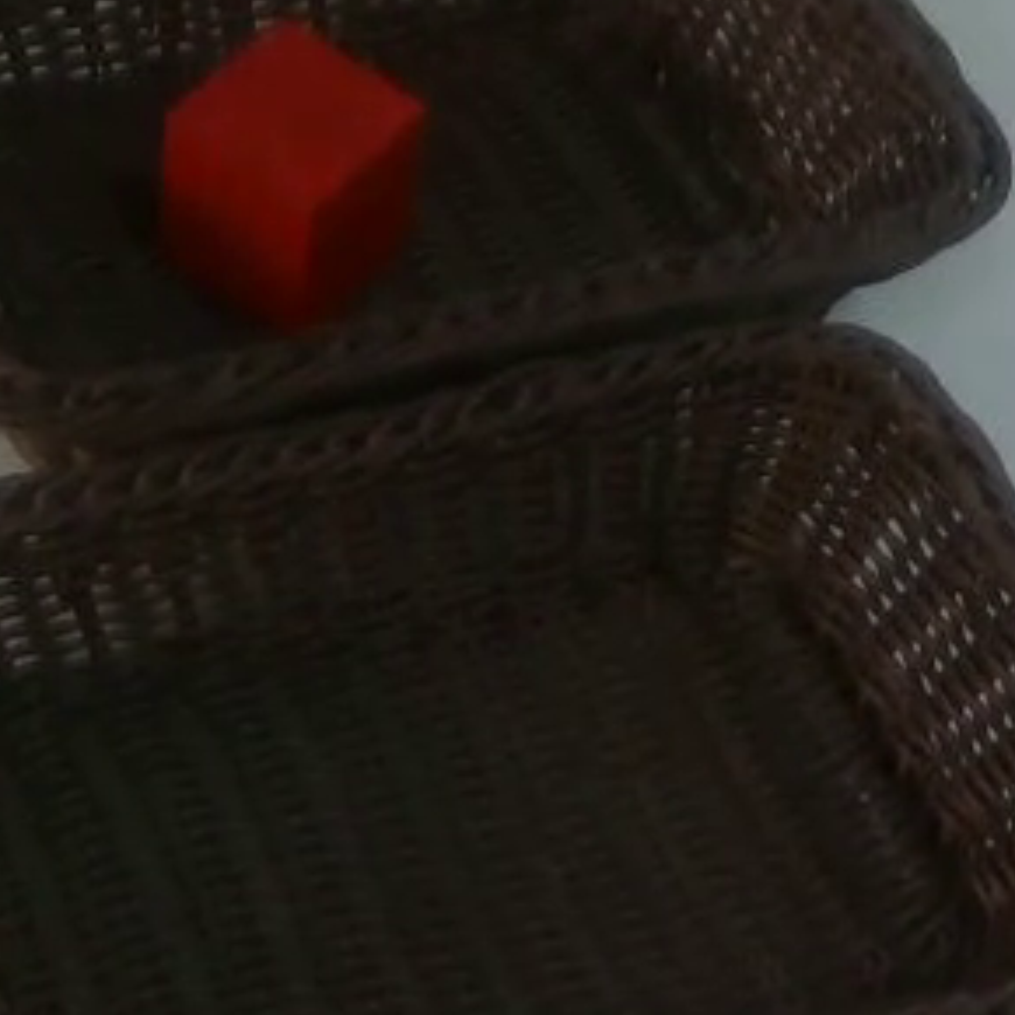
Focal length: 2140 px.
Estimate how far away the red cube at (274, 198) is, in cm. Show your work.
Real size ≈ 6.9 cm
Endpoints: (214, 293), (360, 63)
Size in pixels = √((360 − 214)² + (293 − 63)²) = 272 px
Depth = focal length × real size ÷ size in pixels = 2140 × 6.9 ÷ 272 = 54.3 cm
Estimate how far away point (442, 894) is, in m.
0.500
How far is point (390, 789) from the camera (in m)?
0.514
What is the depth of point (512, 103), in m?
0.637
